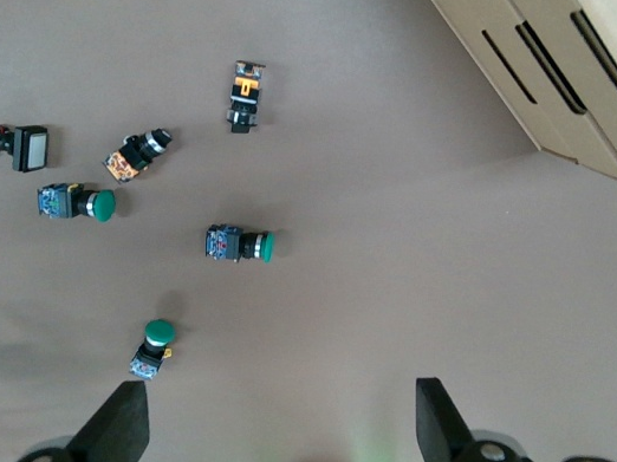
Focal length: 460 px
**Estimate the real-world distance between the green-capped push buttons @ 241,245 and pixel 93,423.**
43.2 centimeters.

**Do you think pixel 184,63 or pixel 93,423 is closer to the camera?**
Pixel 93,423.

**State how much farther from the camera pixel 319,379 is than the green-capped push buttons @ 241,245.**
9.0 centimeters.

**Which is closer to the camera if you compare pixel 447,264 and pixel 576,39?**
Pixel 576,39.

